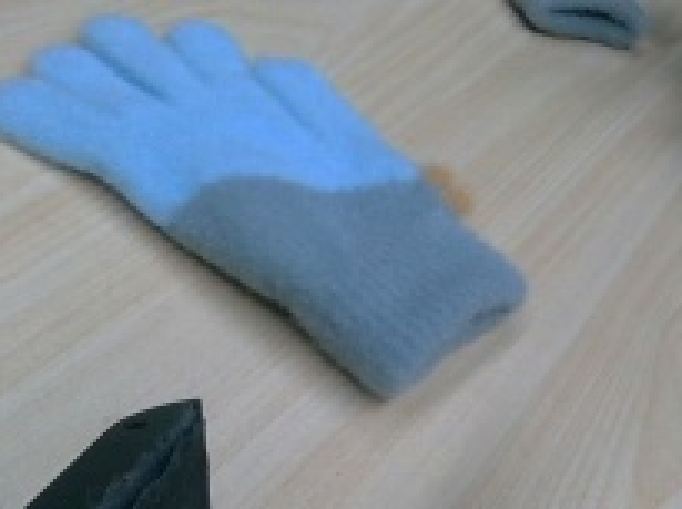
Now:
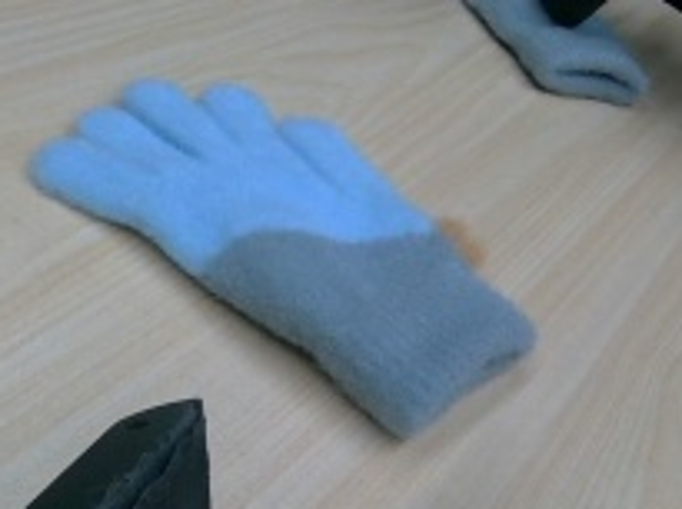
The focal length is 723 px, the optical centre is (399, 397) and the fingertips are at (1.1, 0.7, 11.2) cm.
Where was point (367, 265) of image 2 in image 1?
[347, 214]
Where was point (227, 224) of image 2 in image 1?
[196, 171]
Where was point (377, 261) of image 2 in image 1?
[358, 210]
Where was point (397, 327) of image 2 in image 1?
[378, 280]
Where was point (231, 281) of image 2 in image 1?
[199, 231]
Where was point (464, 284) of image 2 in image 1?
[450, 234]
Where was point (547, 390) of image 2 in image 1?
[538, 346]
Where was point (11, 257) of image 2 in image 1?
out of view
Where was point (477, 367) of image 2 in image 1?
[464, 322]
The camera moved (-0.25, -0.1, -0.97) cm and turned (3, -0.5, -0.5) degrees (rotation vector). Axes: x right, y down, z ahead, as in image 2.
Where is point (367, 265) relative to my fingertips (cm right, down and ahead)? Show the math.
Match in image 1: (347, 214)
Lens distortion: small
Without the rotation = (347, 214) rotated by (-3, 0.5, 0.5) degrees = (355, 253)
Disparity in x = 355 - 367 = -12 px
Pixels from centre = 355 - 399 = -44 px
Depth = (focal length * move right - pixels from centre * move ahead) / disparity = (723 * (-0.25) - (-44) * (-0.97)) / (-12) = (-180.75 - 42.68) / (-12) = -223.43 / (-12) = 18.6 cm
Right of the camera = (x - centre x) * depth / focal length = (367 - 399) * 18.6 / 723 = -0.8 cm
Down from the camera = (y - centre y) * depth / focal length = (265 - 397) * 18.6 / 723 = -3.4 cm
From the fingertips = (right, down, depth) - fingertips = (-0.8, -3.4, 18.6) - (1.1, 0.7, 11.2) = (-1.9, -4.1, 7.4) cm
Between the fingers? no
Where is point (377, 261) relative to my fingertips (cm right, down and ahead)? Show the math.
Match in image 1: (358, 210)
Lens distortion: small
Without the rotation = (358, 210) rotated by (-3, 0.5, 0.5) degrees = (366, 250)
Disparity in x = 366 - 377 = -11 px
Pixels from centre = 366 - 399 = -33 px
Depth = (focal length * move right - pixels from centre * move ahead) / disparity = (723 * (-0.25) - (-33) * (-0.97)) / (-11) = (-180.75 - 32.01) / (-11) = -212.76 / (-11) = 19.3 cm
Right of the camera = (x - centre x) * depth / focal length = (377 - 399) * 19.3 / 723 = -0.6 cm
Down from the camera = (y - centre y) * depth / focal length = (261 - 397) * 19.3 / 723 = -3.6 cm
From the fingertips = (right, down, depth) - fingertips = (-0.6, -3.6, 19.3) - (1.1, 0.7, 11.2) = (-1.7, -4.3, 8.1) cm
Between the fingers? no
